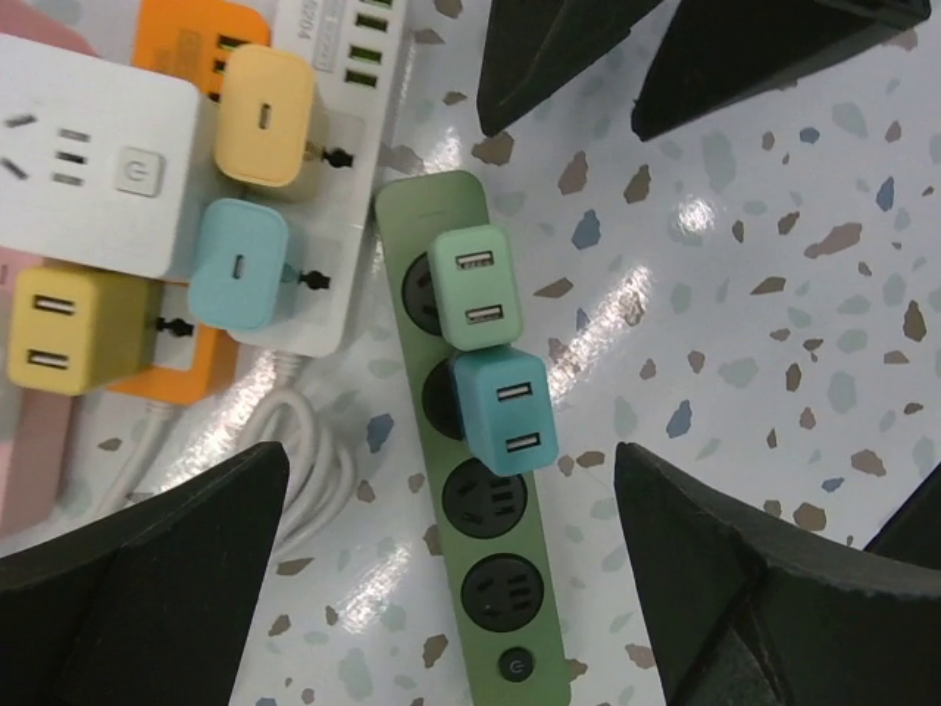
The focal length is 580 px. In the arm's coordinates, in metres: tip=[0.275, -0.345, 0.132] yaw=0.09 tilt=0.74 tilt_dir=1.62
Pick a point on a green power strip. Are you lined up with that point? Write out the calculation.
Green power strip: at (488, 514)
Going straight down, the gripper lands at: (448, 396)
Gap right in the image ≈ 0.017 m
Gap up in the image ≈ -0.053 m
Image right, in the arm's axes = (cos(yaw), sin(yaw)) = (cos(0.09), sin(0.09)) = (0.996, 0.090)
Image up, in the arm's axes = (-sin(yaw), cos(yaw)) = (-0.090, 0.996)
Move = gap right · image right + gap up · image up = 0.017 · (0.996, 0.090) + (-0.053) · (-0.090, 0.996) = (0.022, -0.051) m
New position = tip + move = (0.275, -0.345) + (0.022, -0.051) = (0.297, -0.396) m
Length of the move = √(0.022² + (-0.051)²) = 0.056 m
Lined up (within 0.02 m)? 0.056 ≥ 0.02, so no
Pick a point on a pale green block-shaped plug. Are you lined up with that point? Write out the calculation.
Pale green block-shaped plug: at (472, 258)
Going straight down, the gripper lands at: (448, 396)
Gap right in the image ≈ 0.009 m
Gap up in the image ≈ 0.052 m
Image right, in the arm's axes = (cos(yaw), sin(yaw)) = (cos(0.09), sin(0.09)) = (0.996, 0.090)
Image up, in the arm's axes = (-sin(yaw), cos(yaw)) = (-0.090, 0.996)
Move = gap right · image right + gap up · image up = 0.009 · (0.996, 0.090) + 0.052 · (-0.090, 0.996) = (0.004, 0.053) m
New position = tip + move = (0.275, -0.345) + (0.004, 0.053) = (0.279, -0.292) m
Length of the move = √(0.004² + 0.053²) = 0.053 m
Lined up (within 0.02 m)? 0.053 ≥ 0.02, so no
